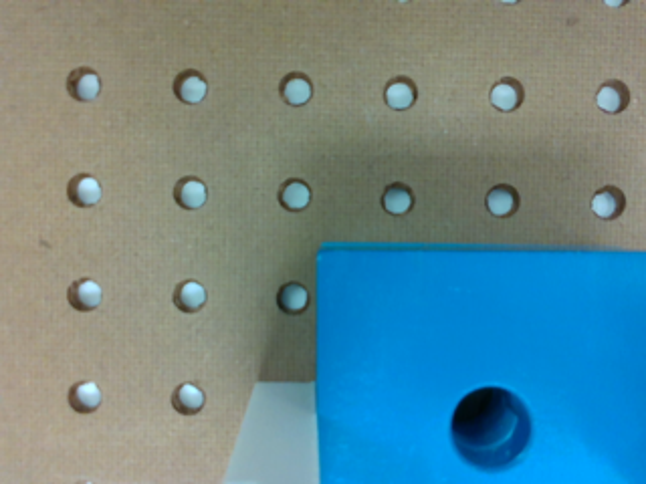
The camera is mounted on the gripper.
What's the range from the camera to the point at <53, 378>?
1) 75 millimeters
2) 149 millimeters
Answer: 2) 149 millimeters
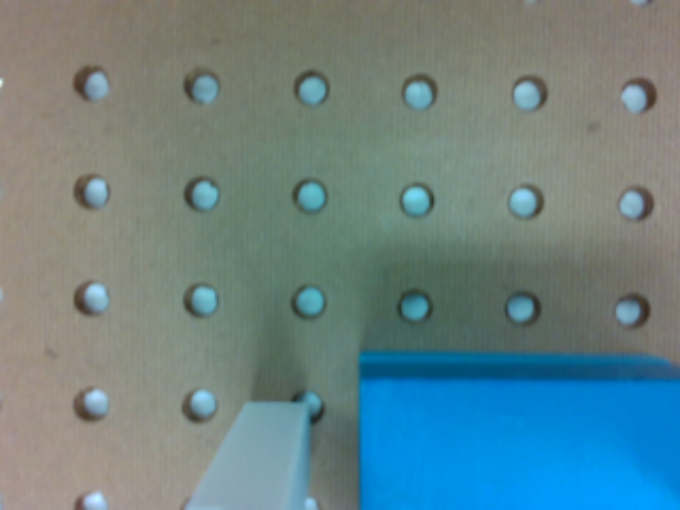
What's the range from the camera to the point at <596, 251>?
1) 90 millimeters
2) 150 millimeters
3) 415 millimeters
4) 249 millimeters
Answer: 2) 150 millimeters
